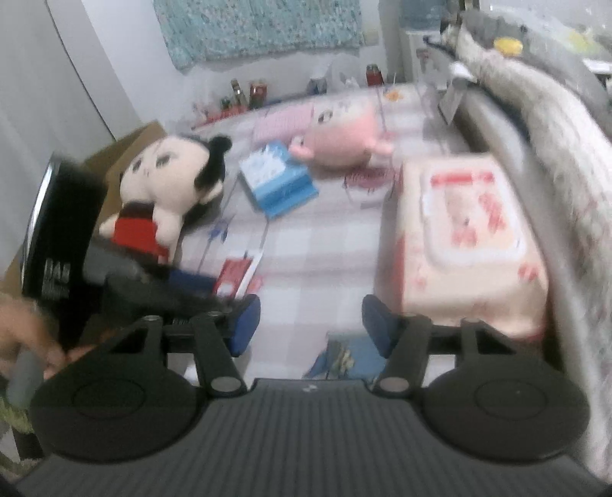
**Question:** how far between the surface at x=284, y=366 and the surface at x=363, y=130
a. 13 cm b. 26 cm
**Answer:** b. 26 cm

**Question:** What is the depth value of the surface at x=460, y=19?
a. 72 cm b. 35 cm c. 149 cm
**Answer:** b. 35 cm

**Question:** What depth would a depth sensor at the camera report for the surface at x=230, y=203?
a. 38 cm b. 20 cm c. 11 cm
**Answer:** a. 38 cm

